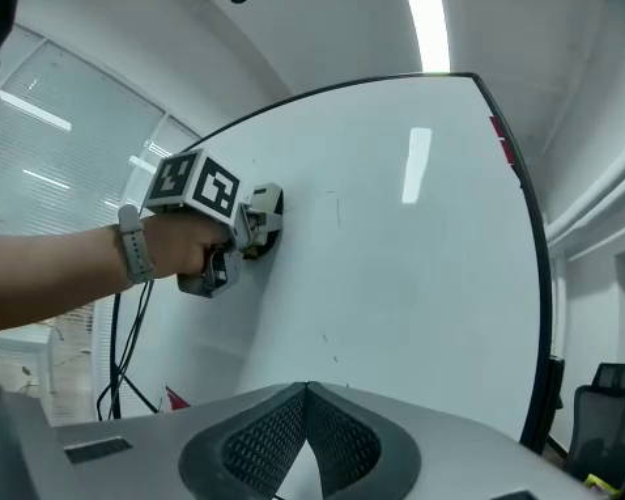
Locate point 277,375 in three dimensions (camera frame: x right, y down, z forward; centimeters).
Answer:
(-5.5, 19.1, 26.4)

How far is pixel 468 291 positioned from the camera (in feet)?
0.659

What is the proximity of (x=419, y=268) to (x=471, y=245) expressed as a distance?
77 millimetres

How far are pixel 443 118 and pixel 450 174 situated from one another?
0.129 metres

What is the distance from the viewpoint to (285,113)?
0.472 meters

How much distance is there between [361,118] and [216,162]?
30.0 cm

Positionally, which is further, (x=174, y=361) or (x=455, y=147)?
(x=174, y=361)

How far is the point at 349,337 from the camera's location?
243 millimetres

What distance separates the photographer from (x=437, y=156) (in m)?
0.270

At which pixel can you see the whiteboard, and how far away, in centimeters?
[420, 262], 23.6 centimeters

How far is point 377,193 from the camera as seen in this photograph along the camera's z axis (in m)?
0.291

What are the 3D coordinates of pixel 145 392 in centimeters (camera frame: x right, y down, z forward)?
(-52.4, 41.3, 40.1)

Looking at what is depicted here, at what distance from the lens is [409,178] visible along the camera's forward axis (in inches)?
10.92

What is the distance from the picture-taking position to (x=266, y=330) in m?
0.296

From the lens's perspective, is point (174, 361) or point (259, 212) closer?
point (259, 212)

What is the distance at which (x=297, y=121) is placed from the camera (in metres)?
0.436

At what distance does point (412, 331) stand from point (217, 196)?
0.275 m

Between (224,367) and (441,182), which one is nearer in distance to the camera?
(441,182)
